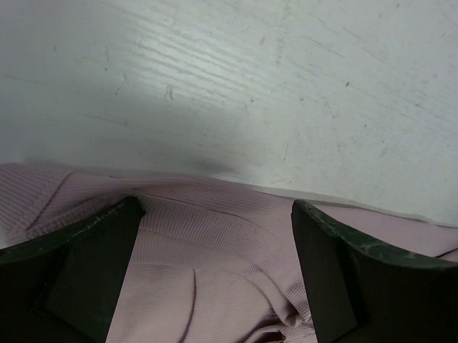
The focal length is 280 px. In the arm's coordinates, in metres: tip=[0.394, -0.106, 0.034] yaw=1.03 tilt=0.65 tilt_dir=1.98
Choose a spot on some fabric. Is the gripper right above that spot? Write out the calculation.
Fabric: pixel (213, 274)
Where the gripper would land: (205, 195)
Error right in the picture ~ 0.006 m
Error up in the picture ~ -0.064 m
Picture right, in the arm's axes = (cos(yaw), sin(yaw)) = (cos(1.03), sin(1.03)) = (0.515, 0.857)
Picture up, in the arm's axes = (-sin(yaw), cos(yaw)) = (-0.857, 0.515)
Move = error right * picture right + error up * picture up = 0.006 * (0.515, 0.857) + (-0.064) * (-0.857, 0.515) = (0.058, -0.028) m
Target = tip + move = (0.394, -0.106) + (0.058, -0.028) = (0.452, -0.134) m
Distance to move = sqrt(0.058**2 + (-0.028)**2) = 0.064 m
Lined up (within 0.02 m)? 0.064 >= 0.02, so no
